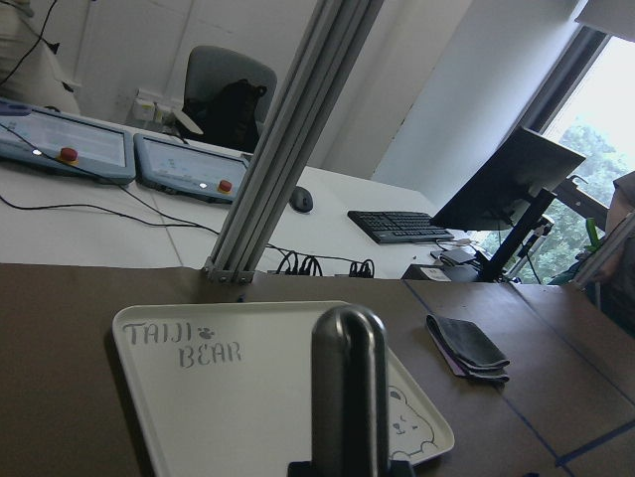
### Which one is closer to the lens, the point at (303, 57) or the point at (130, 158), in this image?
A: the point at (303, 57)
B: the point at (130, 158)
A

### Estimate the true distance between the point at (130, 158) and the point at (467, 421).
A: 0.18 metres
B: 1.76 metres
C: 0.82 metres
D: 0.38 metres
C

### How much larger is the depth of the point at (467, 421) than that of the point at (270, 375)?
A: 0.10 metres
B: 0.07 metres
A

